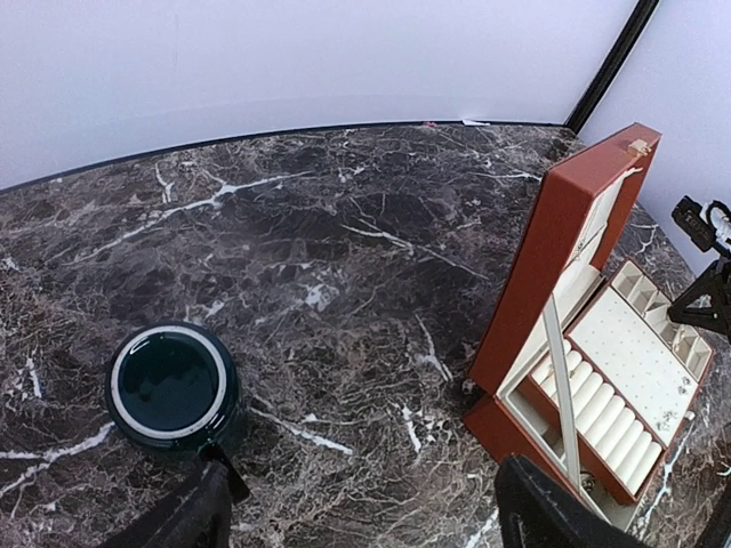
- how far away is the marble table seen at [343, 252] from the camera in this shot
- The camera depth at the marble table seen at [343, 252] is 39.1 cm.
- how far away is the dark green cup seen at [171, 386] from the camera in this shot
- The camera depth at the dark green cup seen at [171, 386] is 19.8 cm.
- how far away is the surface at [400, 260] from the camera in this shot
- The camera depth at the surface at [400, 260] is 40.2 cm.
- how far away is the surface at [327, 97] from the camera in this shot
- The camera depth at the surface at [327, 97] is 50.2 cm.
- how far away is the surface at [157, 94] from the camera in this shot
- The camera depth at the surface at [157, 94] is 38.1 cm.
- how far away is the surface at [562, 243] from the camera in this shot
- The camera depth at the surface at [562, 243] is 18.1 cm.
